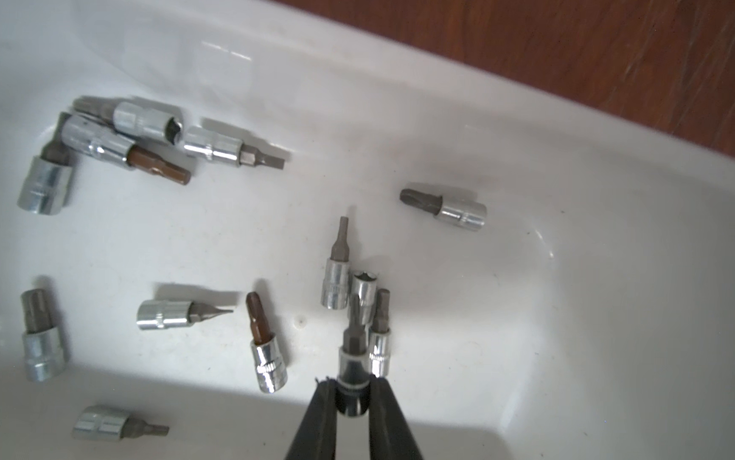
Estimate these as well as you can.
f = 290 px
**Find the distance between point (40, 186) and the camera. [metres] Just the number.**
0.095

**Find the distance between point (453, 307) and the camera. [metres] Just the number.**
0.130

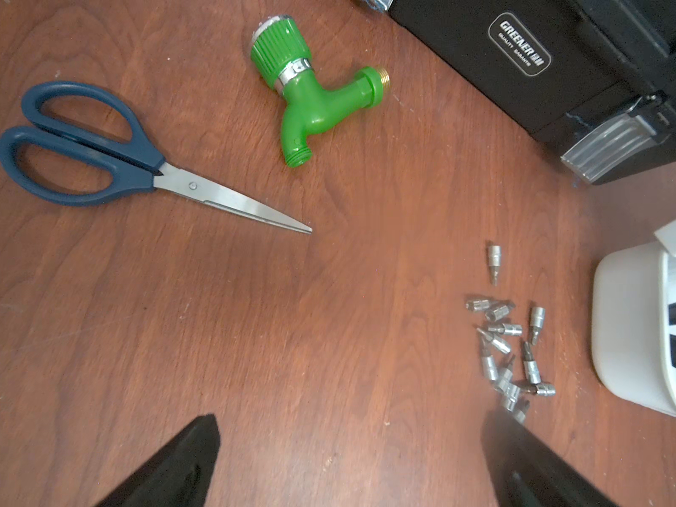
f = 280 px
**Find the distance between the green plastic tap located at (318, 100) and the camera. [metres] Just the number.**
0.202

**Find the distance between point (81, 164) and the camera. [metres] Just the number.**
0.174

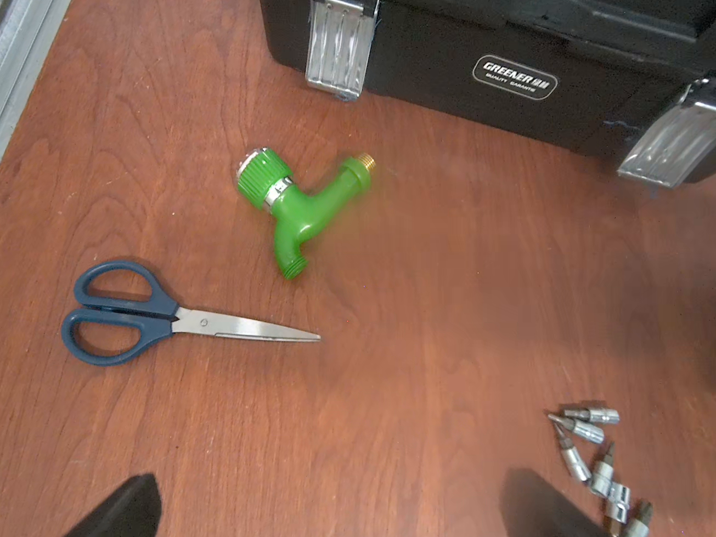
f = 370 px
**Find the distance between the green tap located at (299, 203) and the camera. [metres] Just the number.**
0.260

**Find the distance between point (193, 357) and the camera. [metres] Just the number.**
0.240

